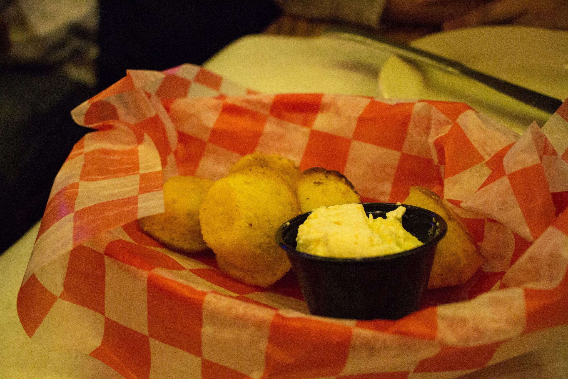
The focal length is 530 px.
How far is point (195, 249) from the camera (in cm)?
26.8
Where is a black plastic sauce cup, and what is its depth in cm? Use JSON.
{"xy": [366, 274], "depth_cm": 19.2}
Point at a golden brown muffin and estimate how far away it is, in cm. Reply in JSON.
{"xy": [248, 223], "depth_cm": 24.5}
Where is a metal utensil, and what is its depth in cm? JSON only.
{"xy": [444, 65], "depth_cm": 36.4}
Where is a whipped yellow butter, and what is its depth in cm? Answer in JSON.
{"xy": [354, 233], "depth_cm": 20.1}
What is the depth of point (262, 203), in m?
0.25
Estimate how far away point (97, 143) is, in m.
0.28
